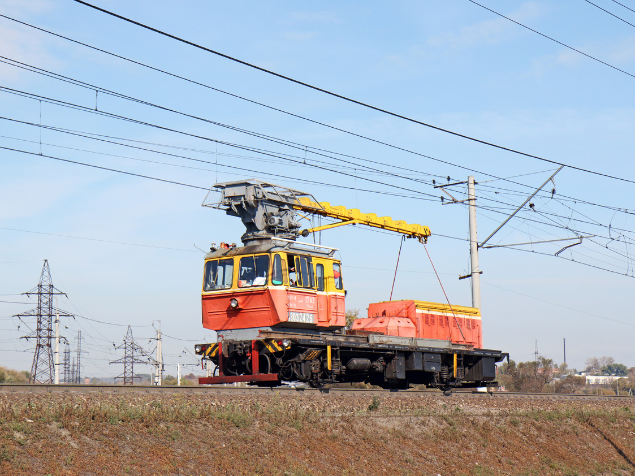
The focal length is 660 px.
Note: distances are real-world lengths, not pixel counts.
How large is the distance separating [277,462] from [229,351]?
170 inches

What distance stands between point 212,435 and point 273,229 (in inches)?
268

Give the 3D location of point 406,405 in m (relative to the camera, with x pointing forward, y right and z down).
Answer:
(22.30, 2.99, 5.67)

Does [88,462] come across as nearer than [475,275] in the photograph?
Yes

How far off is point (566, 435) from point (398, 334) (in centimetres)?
823

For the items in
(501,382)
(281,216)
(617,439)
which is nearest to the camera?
(281,216)

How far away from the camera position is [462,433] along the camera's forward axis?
2160 cm

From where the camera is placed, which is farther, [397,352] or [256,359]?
[397,352]

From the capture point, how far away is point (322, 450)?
16.9 m

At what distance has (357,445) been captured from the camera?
1794 cm

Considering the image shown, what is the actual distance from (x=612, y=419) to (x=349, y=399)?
14.6 meters

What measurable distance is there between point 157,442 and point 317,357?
589 centimetres

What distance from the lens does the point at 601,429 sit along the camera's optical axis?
1074 inches

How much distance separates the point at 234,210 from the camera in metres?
20.0

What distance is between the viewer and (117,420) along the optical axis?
14667mm

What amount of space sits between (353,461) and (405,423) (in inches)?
164

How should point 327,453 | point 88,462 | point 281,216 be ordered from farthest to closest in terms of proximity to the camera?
point 281,216 → point 327,453 → point 88,462

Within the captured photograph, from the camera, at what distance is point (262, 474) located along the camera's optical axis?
48.0ft

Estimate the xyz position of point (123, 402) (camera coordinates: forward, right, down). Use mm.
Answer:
(15594, -4632, 3925)

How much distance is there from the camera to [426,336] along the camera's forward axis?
23956 millimetres

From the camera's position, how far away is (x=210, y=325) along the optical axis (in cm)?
1952

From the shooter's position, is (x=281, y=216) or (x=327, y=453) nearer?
(x=327, y=453)

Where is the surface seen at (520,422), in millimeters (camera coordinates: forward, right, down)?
(24628, 7531, 6857)
